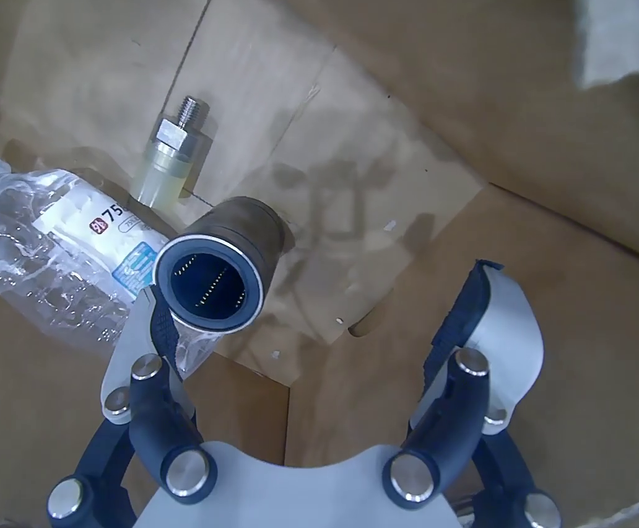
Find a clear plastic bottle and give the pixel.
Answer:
[46,261]

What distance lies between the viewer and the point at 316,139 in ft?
0.550

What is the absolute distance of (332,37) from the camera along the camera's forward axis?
139 mm

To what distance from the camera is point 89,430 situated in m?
0.164

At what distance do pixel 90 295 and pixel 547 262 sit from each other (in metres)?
0.237

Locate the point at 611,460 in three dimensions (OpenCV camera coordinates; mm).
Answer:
(82, 55, 84)

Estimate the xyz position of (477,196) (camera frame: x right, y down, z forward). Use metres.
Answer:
(0.096, -0.039, 0.185)

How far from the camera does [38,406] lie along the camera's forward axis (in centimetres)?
15.6

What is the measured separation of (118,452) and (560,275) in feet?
0.531

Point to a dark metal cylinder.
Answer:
(222,279)

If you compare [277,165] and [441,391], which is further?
[277,165]

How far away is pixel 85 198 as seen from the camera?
15.8 cm

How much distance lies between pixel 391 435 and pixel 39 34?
11.15 inches

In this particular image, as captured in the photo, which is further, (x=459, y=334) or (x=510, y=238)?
(x=510, y=238)

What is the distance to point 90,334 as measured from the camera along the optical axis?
0.582 feet

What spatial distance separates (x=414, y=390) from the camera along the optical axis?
157 mm

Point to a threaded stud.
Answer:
(169,155)

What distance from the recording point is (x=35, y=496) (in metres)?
0.130

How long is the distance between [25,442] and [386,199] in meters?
0.240
